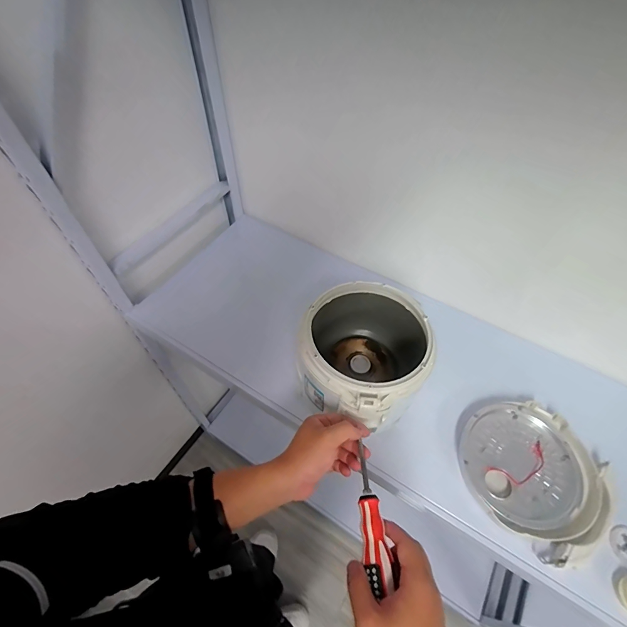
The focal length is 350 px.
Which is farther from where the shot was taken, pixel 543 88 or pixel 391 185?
pixel 391 185

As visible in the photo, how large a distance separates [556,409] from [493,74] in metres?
0.666

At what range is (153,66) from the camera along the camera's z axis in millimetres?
604

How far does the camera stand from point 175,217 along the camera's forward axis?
0.792 meters

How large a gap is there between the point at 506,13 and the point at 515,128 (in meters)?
0.200

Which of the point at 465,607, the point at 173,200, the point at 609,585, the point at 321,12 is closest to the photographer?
the point at 609,585

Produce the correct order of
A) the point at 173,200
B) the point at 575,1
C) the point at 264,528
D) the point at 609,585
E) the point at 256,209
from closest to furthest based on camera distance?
1. the point at 609,585
2. the point at 575,1
3. the point at 173,200
4. the point at 256,209
5. the point at 264,528

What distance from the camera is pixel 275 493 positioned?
39.9 centimetres

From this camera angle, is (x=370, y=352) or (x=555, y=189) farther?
(x=555, y=189)

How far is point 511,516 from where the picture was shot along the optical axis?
20.93 inches

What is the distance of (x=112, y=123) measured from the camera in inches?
23.48

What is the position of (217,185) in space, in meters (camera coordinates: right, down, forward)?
(-0.234, -0.312, 0.862)

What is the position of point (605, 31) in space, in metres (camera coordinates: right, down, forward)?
(0.498, -0.481, 0.602)

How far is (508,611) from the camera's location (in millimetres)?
1123

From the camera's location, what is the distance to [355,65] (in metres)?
0.785

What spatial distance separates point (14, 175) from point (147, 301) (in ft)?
1.163

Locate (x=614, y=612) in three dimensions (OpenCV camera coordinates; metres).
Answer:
(0.422, 0.419, 0.494)

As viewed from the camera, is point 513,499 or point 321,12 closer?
point 513,499

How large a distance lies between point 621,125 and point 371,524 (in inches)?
31.07

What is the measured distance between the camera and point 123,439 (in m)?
1.129

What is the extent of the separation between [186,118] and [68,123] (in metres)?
0.256

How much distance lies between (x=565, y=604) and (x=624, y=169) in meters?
1.237

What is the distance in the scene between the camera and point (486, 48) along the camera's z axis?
0.694 m
